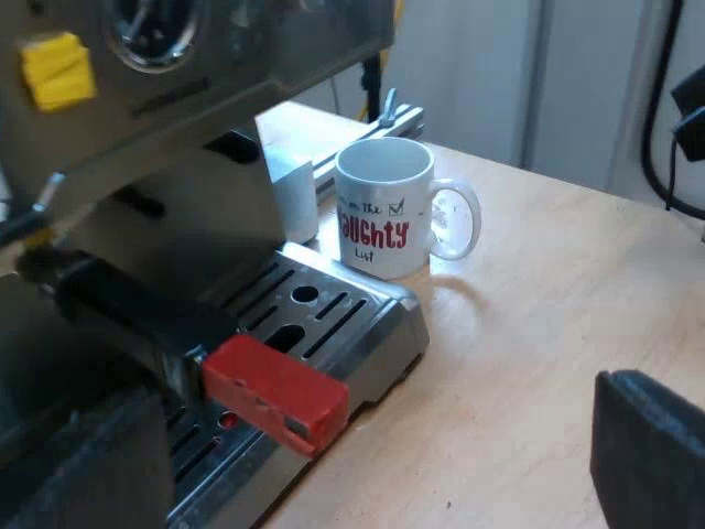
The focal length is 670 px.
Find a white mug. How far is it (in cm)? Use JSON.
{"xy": [386, 209], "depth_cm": 52.3}
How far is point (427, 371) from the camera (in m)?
0.477
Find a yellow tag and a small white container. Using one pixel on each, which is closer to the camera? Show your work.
Yellow tag: pixel (55, 68), depth ≈ 20.7 cm
Small white container: pixel (292, 198), depth ≈ 56.9 cm
Compare the depths: 20.7 < 56.9
Closer to the camera: yellow tag
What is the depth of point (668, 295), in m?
0.538
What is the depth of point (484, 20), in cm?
121.6
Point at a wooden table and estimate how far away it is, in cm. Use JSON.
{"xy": [529, 331], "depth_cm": 50.9}
